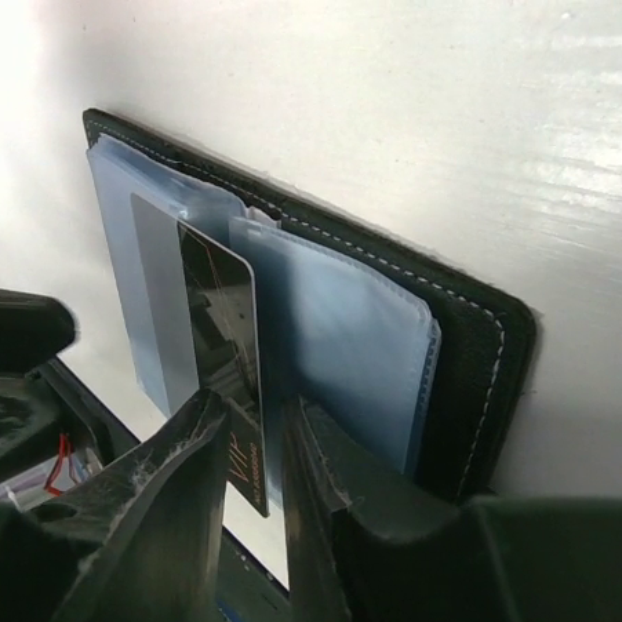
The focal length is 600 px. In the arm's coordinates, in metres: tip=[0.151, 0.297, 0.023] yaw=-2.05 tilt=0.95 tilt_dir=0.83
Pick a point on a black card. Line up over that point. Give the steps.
Black card: pixel (218, 275)
Going straight down, the gripper lands at: (260, 398)
Error right in the picture ≈ -0.016 m
Error up in the picture ≈ 0.029 m
Picture right, in the arm's axes = (cos(yaw), sin(yaw)) = (cos(-2.05), sin(-2.05)) = (-0.461, -0.887)
Picture up, in the arm's axes = (-sin(yaw), cos(yaw)) = (0.887, -0.461)
Move = error right × picture right + error up × picture up = -0.016 × (-0.461, -0.887) + 0.029 × (0.887, -0.461) = (0.033, 0.001) m
Target = tip + move = (0.151, 0.297) + (0.033, 0.001) = (0.184, 0.298) m
Length of the move = √(0.033² + 0.001²) = 0.033 m
Lined up already (within 0.02 m)? 0.033 ≥ 0.02, so no
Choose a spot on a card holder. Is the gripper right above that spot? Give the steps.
Card holder: pixel (482, 316)
Going straight down, the gripper lands at: (260, 398)
Error right in the picture ≈ 0.045 m
Error up in the picture ≈ 0.048 m
Picture right, in the arm's axes = (cos(yaw), sin(yaw)) = (cos(-2.05), sin(-2.05)) = (-0.461, -0.887)
Picture up, in the arm's axes = (-sin(yaw), cos(yaw)) = (0.887, -0.461)
Move = error right × picture right + error up × picture up = 0.045 × (-0.461, -0.887) + 0.048 × (0.887, -0.461) = (0.022, -0.062) m
Target = tip + move = (0.151, 0.297) + (0.022, -0.062) = (0.173, 0.235) m
Length of the move = √(0.022² + (-0.062)²) = 0.066 m
Lined up (within 0.02 m)? 0.066 ≥ 0.02, so no
